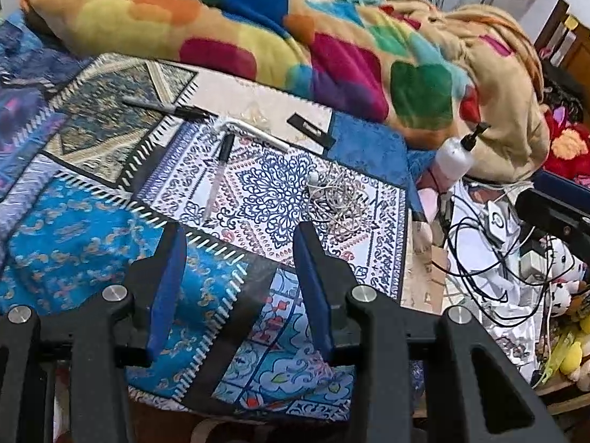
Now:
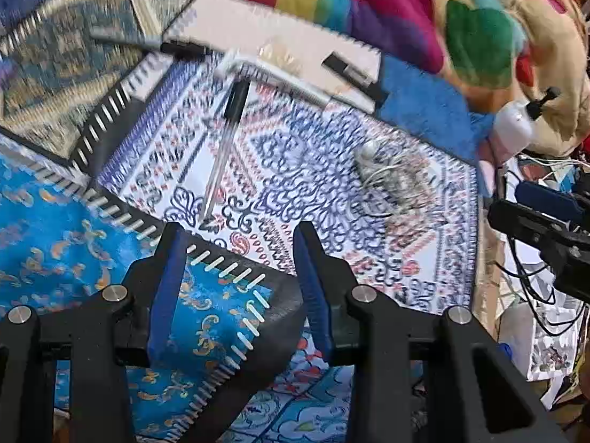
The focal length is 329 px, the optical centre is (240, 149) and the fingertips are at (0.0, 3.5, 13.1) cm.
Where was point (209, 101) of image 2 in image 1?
[207, 148]
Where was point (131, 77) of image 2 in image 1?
[155, 131]
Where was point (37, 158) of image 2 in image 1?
[92, 182]
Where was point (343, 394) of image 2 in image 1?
[303, 346]
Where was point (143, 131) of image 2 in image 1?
[165, 166]
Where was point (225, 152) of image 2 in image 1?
[218, 181]
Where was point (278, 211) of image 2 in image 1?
[253, 217]
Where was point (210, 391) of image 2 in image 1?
[208, 345]
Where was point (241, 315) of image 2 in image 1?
[229, 278]
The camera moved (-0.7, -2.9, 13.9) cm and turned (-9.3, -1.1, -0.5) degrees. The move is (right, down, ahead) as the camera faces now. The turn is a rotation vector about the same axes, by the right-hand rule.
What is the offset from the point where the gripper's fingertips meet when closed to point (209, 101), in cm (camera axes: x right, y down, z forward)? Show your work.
In image 1: (207, 148)
Lens distortion: small
With the camera's turn undone = (207, 148) rotated by (9.3, 1.1, 0.5) degrees = (213, 94)
Disparity in y = 94 - 101 = -7 px, too small to triangulate
Depth ≈ 27.3 cm
Right of the camera = (x - centre x) * depth / focal length = (209 - 240) * 27.3 / 329 = -2.6 cm
Down from the camera = (y - centre y) * depth / focal length = (101 - 149) * 27.3 / 329 = -4.0 cm
Offset = (right, down, depth) - fingertips = (-2.6, -4.0, 27.3) - (0.0, 3.5, 13.1) = (-2.6, -7.5, 14.2) cm
Is that point where the fingertips would close? no
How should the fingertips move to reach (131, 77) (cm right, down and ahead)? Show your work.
In image 1: (155, 131)
Lens distortion: too large to triangulate
Depth ≈ 27.5 cm
Right of the camera ≈ -9.6 cm
Down from the camera ≈ -6.4 cm
Offset = (right, down, depth) - fingertips = (-9.6, -6.4, 27.5) - (0.0, 3.5, 13.1) = (-9.6, -9.9, 14.4) cm
Is that point where the fingertips would close? no
